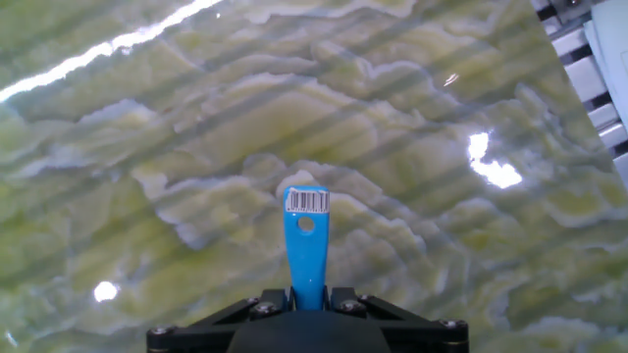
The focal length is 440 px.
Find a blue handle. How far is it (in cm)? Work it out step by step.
Position in the image: (306, 199)
Opposite edges: (287, 248), (327, 248)
Size in the image = 327 − 287 = 40 px
Real size ≈ 1.4 cm
Depth = focal length × real size / size in the image = 440 × 1.4 / 40 = 15.4 cm
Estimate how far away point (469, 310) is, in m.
0.34
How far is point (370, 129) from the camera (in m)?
0.35
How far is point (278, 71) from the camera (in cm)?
34.9
